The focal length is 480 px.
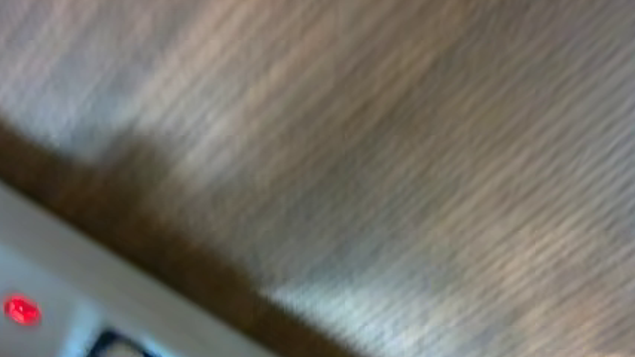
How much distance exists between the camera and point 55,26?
0.333 feet

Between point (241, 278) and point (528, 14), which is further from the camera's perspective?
point (241, 278)

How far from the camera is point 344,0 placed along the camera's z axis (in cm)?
9.0

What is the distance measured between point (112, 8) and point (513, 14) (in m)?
0.076

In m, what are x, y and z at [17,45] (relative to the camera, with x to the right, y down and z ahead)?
(-0.062, -0.027, 0.104)

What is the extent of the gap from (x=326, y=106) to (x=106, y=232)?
60 mm

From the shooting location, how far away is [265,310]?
0.113 m

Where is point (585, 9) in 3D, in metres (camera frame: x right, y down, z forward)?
(0.047, -0.029, 0.084)

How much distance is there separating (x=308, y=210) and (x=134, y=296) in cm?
4.2

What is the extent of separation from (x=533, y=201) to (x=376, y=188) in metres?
0.031

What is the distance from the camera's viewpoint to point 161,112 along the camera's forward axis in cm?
10.3

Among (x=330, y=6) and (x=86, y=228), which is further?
(x=86, y=228)

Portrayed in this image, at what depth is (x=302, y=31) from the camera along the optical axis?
93 mm

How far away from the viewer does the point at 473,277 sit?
3.99 inches

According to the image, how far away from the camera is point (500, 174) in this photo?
9.4cm

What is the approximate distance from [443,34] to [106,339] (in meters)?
0.089

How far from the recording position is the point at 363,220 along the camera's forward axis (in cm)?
10.2

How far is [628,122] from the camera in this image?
0.287 ft

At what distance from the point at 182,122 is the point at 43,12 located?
0.113 ft

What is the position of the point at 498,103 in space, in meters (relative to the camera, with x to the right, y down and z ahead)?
(0.034, -0.014, 0.091)
